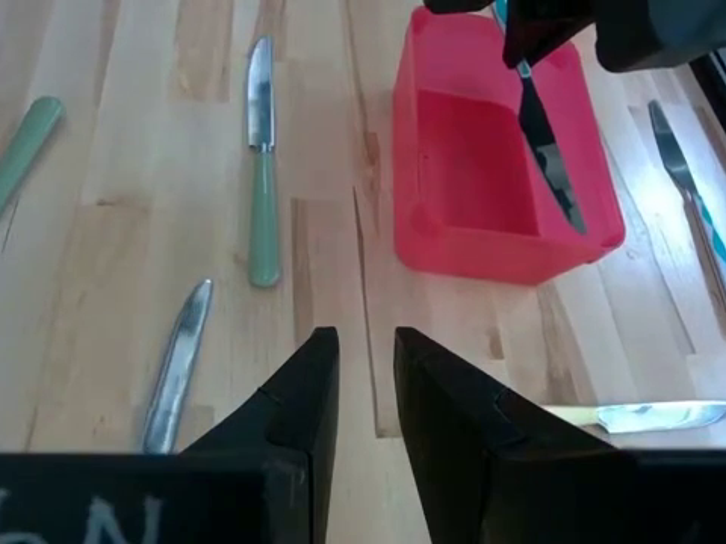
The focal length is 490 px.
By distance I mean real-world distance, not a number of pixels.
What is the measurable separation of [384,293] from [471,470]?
24.3cm

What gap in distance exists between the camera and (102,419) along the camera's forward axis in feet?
0.790

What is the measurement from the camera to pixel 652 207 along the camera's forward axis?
404 mm

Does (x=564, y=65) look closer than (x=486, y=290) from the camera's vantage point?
No

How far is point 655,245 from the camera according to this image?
1.265 ft

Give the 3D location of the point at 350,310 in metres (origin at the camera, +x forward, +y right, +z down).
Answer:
(0.301, -0.008, 0.023)

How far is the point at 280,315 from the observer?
28.9cm

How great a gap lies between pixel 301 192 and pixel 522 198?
6.53 inches

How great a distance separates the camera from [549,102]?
0.389m

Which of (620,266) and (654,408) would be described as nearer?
(654,408)

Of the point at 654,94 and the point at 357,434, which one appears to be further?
the point at 654,94

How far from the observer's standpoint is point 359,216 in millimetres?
333

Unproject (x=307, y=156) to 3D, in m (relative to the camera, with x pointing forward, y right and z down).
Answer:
(0.345, -0.040, -0.082)

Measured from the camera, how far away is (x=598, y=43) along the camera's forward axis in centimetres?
23.1

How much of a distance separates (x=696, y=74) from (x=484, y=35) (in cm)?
27.3

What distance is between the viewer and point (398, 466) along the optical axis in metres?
0.268

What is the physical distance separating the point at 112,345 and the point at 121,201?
9.3 cm
